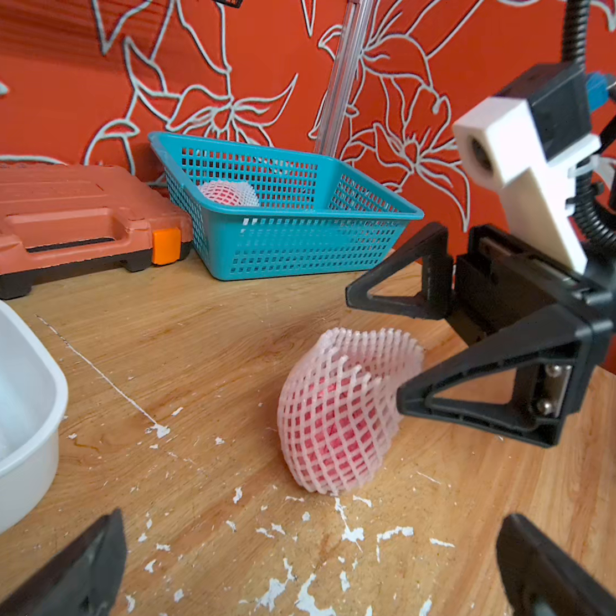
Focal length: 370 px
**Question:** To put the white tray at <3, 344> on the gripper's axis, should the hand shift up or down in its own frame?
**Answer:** down

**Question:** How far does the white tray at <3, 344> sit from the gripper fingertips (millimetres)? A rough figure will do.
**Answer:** 264 mm

